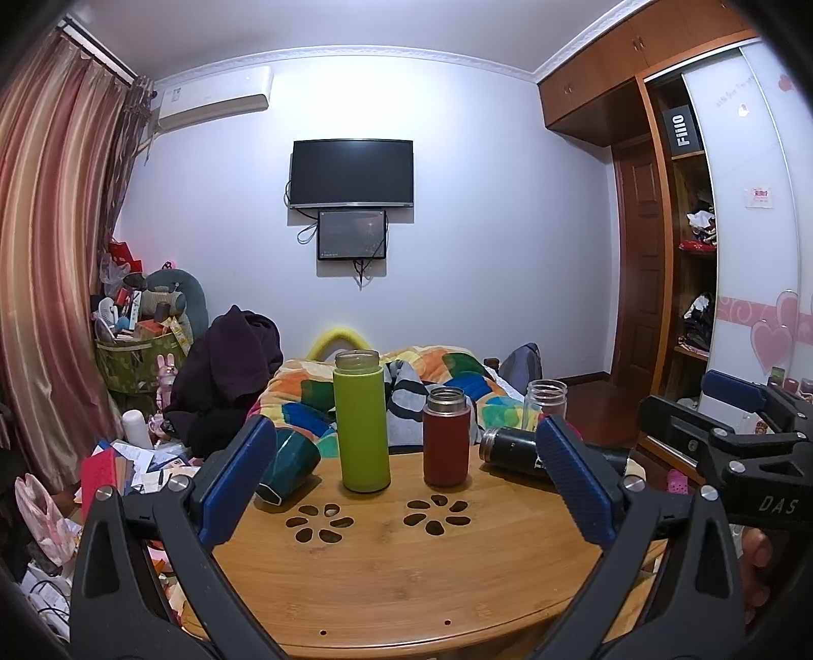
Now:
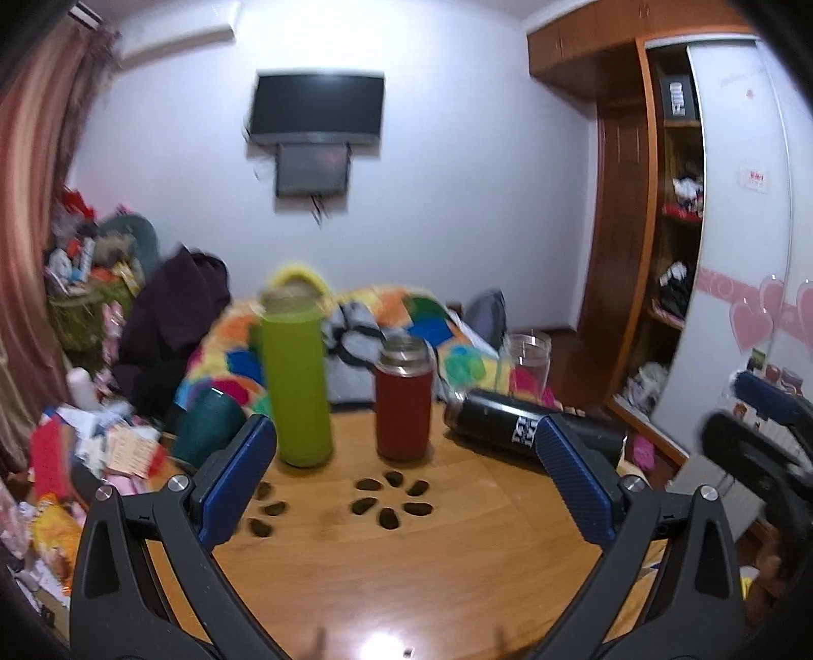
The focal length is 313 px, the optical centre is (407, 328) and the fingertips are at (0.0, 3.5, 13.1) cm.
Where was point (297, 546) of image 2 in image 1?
[360, 548]
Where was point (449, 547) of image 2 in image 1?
[482, 547]
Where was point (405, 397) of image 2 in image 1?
[448, 434]
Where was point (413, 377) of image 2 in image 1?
[454, 417]
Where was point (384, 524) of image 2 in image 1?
[430, 531]
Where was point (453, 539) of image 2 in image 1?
[486, 541]
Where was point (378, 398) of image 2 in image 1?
[425, 437]
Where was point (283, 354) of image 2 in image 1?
[353, 402]
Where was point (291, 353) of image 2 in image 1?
[360, 402]
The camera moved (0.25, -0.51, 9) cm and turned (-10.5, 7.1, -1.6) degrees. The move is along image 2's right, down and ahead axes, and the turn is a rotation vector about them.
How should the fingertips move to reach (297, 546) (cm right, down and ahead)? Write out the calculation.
Same point in image 1: (360, 548)
Lens distortion: noticeable, but triangulation still works here
With the camera's turn undone = (360, 548) rotated by (10.5, -7.1, 1.6) degrees = (321, 474)
Parallax in y = 474 - 546 = -72 px
Pixels from centre = 474 - 328 = 146 px
Depth = (focal length · move down - pixels from centre · move ahead) / parallax = (313 · (-0.51) - 146 · 9) / (-72) = (-159.63 - 1314) / (-72) = -1473.63 / (-72) = 20.5 cm
Right of the camera ≈ -9.2 cm
Down from the camera ≈ 18.5 cm
From the fingertips = (right, down, depth) - fingertips = (-9.2, 18.5, 20.5) - (0.0, 3.5, 13.1) = (-9.2, 15.0, 7.4) cm
Between the fingers? no
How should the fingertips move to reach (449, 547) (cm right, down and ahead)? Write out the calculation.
Same point in image 1: (482, 547)
Lens distortion: too large to triangulate
Estimated depth ≈ 20.8 cm
Right of the camera ≈ 3.5 cm
Down from the camera ≈ 17.9 cm
From the fingertips = (right, down, depth) - fingertips = (3.5, 17.9, 20.8) - (0.0, 3.5, 13.1) = (3.5, 14.4, 7.7) cm
Between the fingers? no
